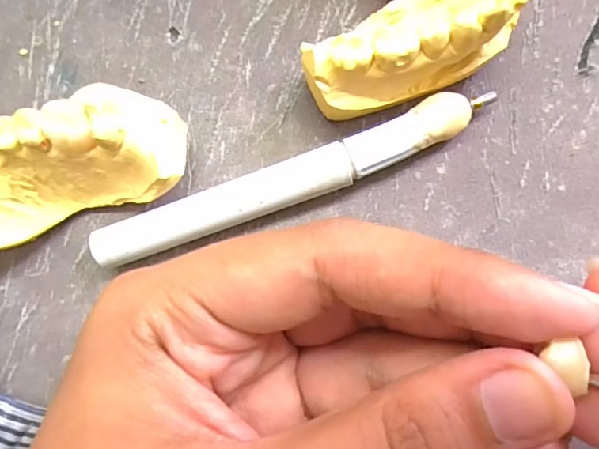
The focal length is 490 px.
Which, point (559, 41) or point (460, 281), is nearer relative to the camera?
point (460, 281)

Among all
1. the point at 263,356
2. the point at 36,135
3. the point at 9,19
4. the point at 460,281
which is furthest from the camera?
the point at 9,19

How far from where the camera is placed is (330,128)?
0.141 m

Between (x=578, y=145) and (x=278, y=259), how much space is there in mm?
98

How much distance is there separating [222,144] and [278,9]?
44 millimetres

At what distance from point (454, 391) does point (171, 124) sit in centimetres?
9.2

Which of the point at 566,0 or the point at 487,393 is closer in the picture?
the point at 487,393

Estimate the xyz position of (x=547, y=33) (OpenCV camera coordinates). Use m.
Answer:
(0.069, -0.054, 0.138)

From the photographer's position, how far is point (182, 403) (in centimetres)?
8.7

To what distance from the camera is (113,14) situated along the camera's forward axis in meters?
0.151

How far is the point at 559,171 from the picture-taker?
13.4 cm

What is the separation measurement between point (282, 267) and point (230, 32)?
0.091m

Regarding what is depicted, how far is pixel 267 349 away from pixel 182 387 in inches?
0.80

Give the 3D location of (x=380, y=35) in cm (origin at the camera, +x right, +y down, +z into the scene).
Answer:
(2.0, -4.6, 11.9)

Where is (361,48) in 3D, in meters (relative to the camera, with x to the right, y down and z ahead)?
(0.015, -0.043, 0.119)

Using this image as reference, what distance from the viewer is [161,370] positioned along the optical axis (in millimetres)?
87

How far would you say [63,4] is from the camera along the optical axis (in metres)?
0.153

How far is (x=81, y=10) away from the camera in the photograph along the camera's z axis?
5.97 inches

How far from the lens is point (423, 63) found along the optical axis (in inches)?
4.77

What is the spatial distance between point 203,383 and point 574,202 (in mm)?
107

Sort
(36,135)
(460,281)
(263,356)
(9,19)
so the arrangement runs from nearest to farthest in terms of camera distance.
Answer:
(460,281) → (263,356) → (36,135) → (9,19)

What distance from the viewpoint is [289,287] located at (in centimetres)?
8.4

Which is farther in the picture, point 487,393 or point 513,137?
point 513,137
